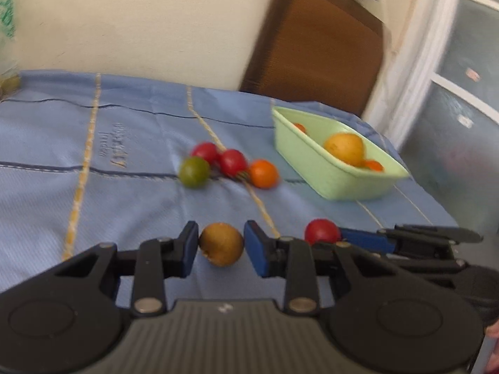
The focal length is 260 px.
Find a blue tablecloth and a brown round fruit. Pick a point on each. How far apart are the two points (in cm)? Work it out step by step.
Blue tablecloth: at (26, 171), depth ≈ 17.3 cm
Brown round fruit: at (221, 243), depth ≈ 14.0 cm
Difference across the image ≈ 16.9 cm
Depth difference = 17.3 − 14.0 = 3.3 cm
Straight-line distance = √(difference across the image² + depth difference²) = √(16.9² + 3.3²) = 17.2 cm
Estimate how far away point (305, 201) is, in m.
0.258
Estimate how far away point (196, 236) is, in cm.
13.6
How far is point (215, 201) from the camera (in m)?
0.222
